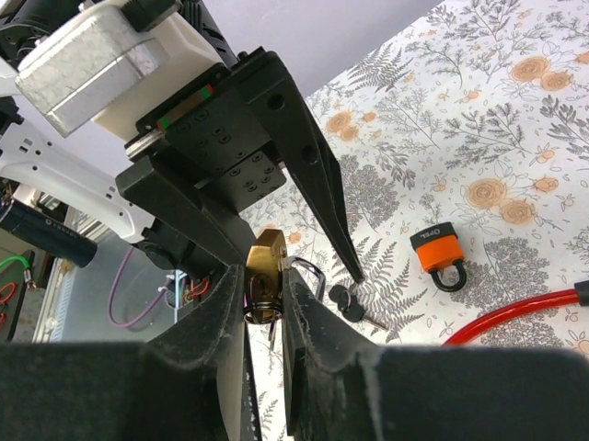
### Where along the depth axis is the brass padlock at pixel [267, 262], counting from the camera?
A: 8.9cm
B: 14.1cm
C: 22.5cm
B

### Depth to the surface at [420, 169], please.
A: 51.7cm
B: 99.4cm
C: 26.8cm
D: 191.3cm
A

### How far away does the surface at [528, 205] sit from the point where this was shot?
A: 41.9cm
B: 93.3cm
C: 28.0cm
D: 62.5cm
A

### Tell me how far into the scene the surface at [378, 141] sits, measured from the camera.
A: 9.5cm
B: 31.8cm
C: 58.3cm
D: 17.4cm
C

